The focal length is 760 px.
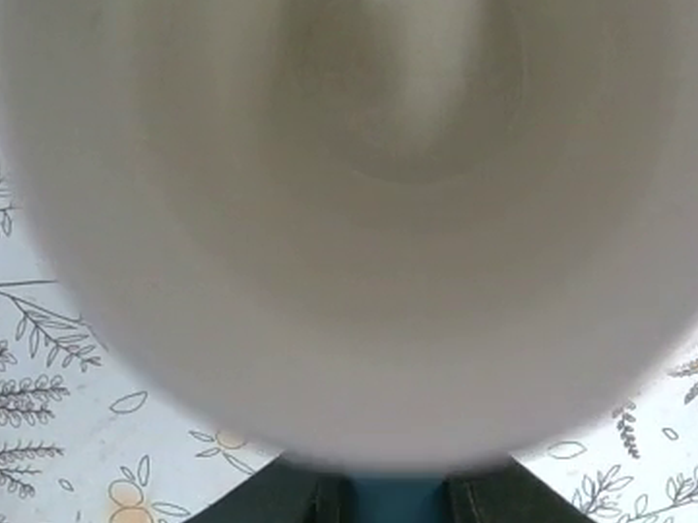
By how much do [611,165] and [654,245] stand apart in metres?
0.02

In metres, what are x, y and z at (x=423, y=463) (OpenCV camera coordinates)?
(0.008, 0.021, 0.078)

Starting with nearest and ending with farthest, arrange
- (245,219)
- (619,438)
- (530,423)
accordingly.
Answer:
(530,423) → (245,219) → (619,438)

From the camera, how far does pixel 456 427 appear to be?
0.08 meters

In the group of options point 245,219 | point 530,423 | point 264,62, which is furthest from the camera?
point 264,62

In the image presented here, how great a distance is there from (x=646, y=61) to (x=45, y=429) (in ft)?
0.61

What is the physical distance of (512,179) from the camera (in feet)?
0.40

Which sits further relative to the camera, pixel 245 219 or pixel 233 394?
pixel 245 219

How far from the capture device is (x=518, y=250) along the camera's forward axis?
103 mm

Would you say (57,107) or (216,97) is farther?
(216,97)

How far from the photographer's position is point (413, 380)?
0.285 ft

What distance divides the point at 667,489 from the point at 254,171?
0.16 m

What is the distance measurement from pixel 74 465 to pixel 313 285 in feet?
0.49

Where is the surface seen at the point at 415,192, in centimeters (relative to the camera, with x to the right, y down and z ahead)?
(1.2, -1.2, 13.8)

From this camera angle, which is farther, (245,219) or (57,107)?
(245,219)

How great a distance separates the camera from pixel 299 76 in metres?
0.14

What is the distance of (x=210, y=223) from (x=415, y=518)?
4.8cm

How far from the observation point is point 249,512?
0.09 meters

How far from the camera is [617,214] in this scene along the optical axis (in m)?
0.09

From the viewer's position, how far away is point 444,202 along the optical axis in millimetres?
131

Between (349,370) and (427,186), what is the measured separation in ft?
0.20

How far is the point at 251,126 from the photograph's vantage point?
12.1cm

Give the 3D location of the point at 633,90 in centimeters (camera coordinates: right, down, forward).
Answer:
(3.7, -2.2, 9.7)
